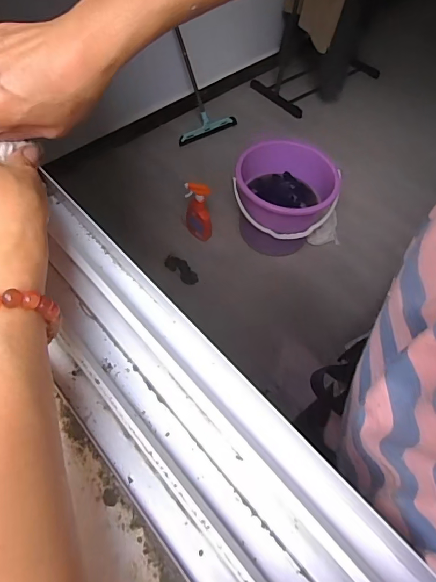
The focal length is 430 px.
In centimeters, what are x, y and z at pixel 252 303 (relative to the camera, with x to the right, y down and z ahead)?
(11.2, 2.7, 147.6)

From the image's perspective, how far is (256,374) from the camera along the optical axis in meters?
1.340

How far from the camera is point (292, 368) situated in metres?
1.385

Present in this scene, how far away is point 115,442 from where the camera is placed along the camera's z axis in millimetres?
241

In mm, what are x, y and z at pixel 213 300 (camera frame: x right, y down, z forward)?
(-18, 17, 1447)

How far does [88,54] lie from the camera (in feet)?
0.715

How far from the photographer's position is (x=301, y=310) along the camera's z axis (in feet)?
4.935

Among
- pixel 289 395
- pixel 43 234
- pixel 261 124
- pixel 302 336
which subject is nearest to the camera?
pixel 43 234

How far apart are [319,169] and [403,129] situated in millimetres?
868

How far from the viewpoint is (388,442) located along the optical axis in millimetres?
241

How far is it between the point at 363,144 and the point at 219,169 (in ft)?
2.394

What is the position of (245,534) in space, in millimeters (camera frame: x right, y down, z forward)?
(12, 110, 228)

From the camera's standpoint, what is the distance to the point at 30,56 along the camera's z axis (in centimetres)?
22.0

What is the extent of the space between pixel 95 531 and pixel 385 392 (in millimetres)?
163

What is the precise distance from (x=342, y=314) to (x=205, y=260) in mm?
509

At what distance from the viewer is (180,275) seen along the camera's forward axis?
1.457m

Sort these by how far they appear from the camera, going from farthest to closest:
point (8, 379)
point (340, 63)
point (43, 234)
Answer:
1. point (340, 63)
2. point (43, 234)
3. point (8, 379)

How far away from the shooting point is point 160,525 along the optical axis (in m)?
0.226

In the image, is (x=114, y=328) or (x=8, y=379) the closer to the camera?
(x=8, y=379)

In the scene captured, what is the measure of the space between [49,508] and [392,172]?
2021 millimetres

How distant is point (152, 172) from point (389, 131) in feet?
3.890

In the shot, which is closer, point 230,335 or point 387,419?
point 387,419

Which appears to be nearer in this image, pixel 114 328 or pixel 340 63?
pixel 114 328
